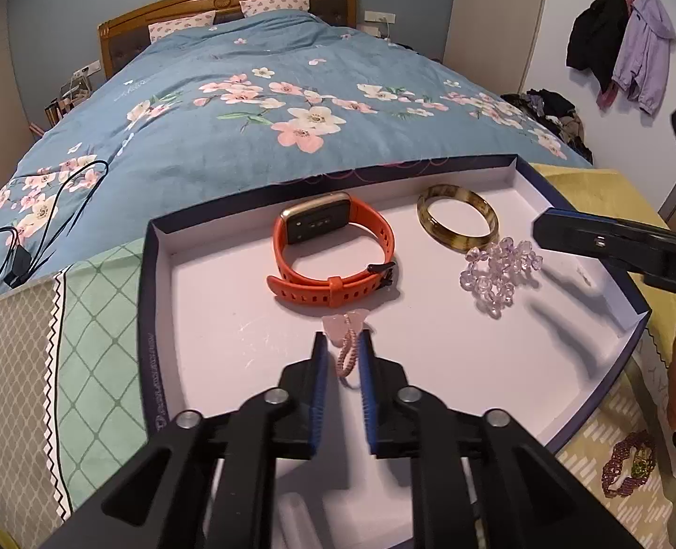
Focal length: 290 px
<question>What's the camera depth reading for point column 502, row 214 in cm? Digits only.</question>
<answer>20.4</answer>
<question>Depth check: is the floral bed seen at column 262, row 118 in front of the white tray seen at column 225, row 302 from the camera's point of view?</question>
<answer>No</answer>
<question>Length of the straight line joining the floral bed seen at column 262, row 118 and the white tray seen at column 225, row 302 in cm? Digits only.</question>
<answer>33.9</answer>
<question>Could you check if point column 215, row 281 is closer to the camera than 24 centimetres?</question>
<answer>Yes</answer>
